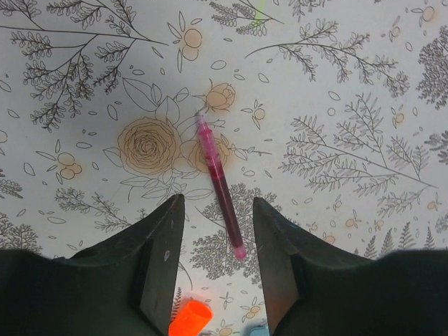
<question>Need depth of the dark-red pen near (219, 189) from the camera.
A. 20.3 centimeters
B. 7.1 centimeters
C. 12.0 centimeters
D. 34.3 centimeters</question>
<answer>A</answer>
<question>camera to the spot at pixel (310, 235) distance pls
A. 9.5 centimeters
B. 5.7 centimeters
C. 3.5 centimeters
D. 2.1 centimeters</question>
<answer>A</answer>
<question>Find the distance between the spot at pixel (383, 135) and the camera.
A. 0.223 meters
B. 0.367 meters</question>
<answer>A</answer>
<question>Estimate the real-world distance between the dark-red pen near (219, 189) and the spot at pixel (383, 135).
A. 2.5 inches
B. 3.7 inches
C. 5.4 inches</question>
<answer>C</answer>
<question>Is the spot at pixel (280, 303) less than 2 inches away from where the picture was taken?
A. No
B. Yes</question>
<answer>A</answer>
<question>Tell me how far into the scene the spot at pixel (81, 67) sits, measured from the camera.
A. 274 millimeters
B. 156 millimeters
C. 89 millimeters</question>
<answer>B</answer>
